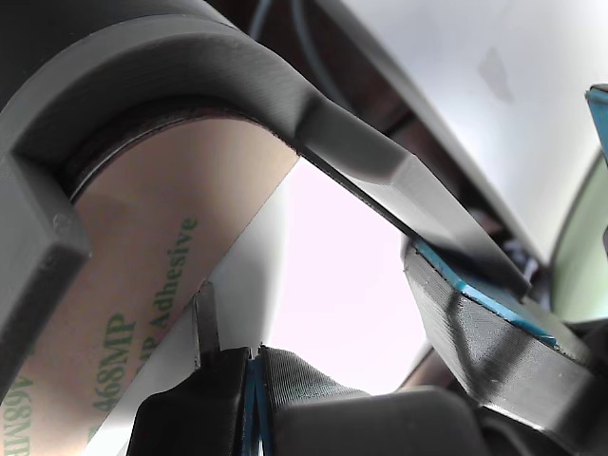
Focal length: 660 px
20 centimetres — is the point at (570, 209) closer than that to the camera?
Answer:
no
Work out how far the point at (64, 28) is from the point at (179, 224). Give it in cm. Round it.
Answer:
approx. 4 centimetres
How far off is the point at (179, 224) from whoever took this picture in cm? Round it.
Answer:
approx. 10 centimetres
